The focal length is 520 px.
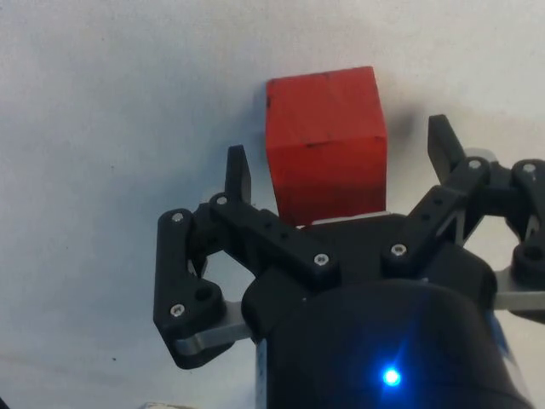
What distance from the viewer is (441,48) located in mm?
232

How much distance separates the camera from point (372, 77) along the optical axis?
0.231 m

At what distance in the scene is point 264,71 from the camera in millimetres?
240

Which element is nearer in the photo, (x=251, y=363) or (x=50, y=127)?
(x=50, y=127)

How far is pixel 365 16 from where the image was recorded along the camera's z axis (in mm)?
221

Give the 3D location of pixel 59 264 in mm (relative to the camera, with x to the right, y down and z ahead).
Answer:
(-142, 33, 344)

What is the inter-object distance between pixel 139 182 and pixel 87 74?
0.069 metres

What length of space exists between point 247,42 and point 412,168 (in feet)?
0.377

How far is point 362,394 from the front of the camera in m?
0.099

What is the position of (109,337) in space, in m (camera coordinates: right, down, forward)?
(-0.130, 0.098, 0.413)

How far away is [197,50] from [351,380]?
0.174 m

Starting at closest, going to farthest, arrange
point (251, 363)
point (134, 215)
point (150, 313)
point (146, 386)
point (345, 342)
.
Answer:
1. point (345, 342)
2. point (134, 215)
3. point (150, 313)
4. point (251, 363)
5. point (146, 386)

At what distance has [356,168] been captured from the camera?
0.216 m

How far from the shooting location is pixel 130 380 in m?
0.465

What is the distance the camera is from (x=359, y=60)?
0.774 feet

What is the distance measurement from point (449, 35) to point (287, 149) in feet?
0.293

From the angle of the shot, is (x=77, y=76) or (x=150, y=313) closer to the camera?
(x=77, y=76)

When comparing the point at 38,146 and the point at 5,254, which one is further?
the point at 5,254

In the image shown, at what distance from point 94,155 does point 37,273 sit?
0.121 m

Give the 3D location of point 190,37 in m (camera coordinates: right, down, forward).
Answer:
(-0.037, -0.077, 0.227)

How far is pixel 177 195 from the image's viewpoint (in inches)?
11.71

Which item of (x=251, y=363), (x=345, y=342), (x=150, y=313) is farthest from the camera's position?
(x=251, y=363)

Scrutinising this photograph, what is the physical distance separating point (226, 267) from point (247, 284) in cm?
2.2
